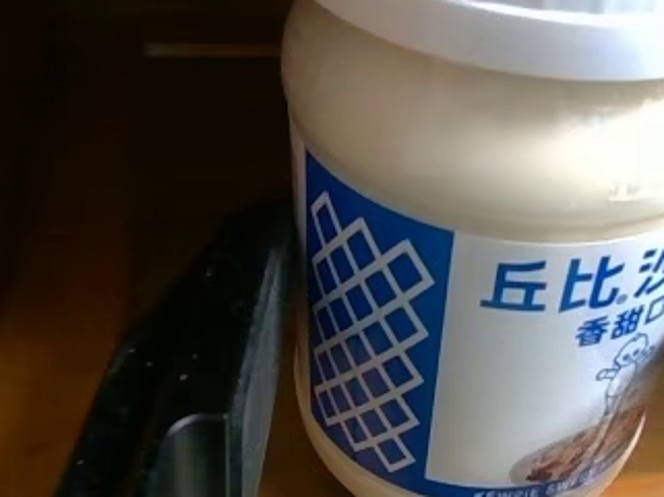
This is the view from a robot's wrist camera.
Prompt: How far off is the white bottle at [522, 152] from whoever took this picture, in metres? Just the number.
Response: 0.070

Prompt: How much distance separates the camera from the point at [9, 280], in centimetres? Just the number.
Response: 16.0

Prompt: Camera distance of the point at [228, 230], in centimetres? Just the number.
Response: 9.8

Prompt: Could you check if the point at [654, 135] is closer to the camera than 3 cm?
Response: no

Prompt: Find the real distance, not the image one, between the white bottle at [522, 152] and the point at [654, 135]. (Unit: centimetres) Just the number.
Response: 1.2

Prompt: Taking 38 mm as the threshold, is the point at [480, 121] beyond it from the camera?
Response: yes

